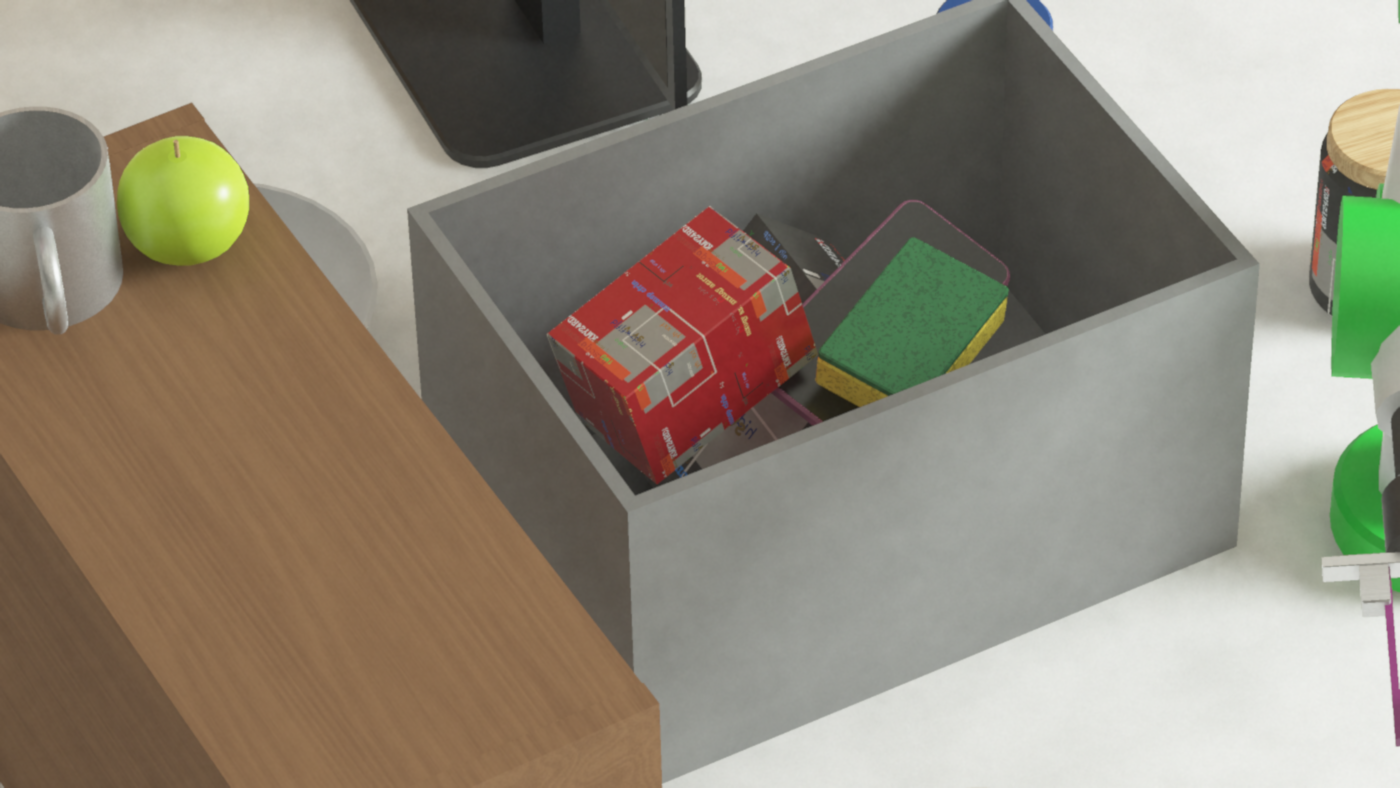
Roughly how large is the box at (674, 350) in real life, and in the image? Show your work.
Actual size ~ 14.2 cm
Edge pixels: (584, 423), (783, 263)
Size in pixels = sqrt((783 - 584)**2 + (423 - 263)**2) = 255 px
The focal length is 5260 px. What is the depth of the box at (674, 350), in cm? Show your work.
Depth = focal length * actual size / size in pixels = 5260 * 14.2 / 255 = 292.9 cm
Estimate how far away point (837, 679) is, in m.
2.860
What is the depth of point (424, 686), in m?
2.451
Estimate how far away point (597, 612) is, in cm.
279.1
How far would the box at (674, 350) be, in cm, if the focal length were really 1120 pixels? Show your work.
Depth = focal length * actual size / size in pixels = 1120 * 14.2 / 255 = 62.4 cm
